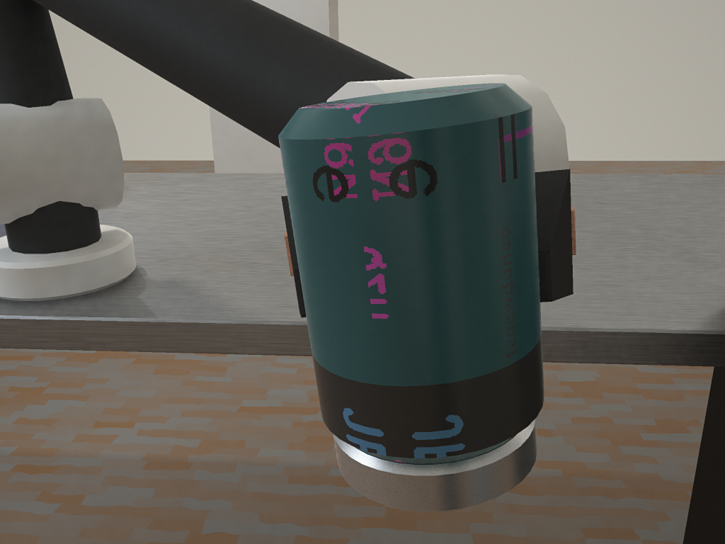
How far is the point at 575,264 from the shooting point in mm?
647

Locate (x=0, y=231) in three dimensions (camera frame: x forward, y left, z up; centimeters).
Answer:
(79.5, 43.6, 4.9)

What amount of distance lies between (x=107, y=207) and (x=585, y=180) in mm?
728

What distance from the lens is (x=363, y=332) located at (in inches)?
6.37

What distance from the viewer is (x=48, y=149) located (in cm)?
55.3

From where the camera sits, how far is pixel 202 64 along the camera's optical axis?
0.434 m

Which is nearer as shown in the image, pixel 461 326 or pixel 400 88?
pixel 461 326

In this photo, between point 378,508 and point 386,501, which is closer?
point 386,501

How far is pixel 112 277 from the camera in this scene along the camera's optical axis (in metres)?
0.601

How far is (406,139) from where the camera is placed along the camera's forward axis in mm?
144

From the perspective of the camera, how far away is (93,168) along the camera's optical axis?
1.891 feet

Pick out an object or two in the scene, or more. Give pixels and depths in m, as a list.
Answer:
- jar (421, 288): 0.154 m

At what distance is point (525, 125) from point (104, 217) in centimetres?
79.1

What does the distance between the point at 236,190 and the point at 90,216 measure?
0.404m

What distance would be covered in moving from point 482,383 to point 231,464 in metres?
1.430

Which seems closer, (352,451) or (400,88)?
(352,451)

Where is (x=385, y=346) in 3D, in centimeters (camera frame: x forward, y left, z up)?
(16.0, -0.6, -1.8)

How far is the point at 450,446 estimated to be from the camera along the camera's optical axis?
166 mm
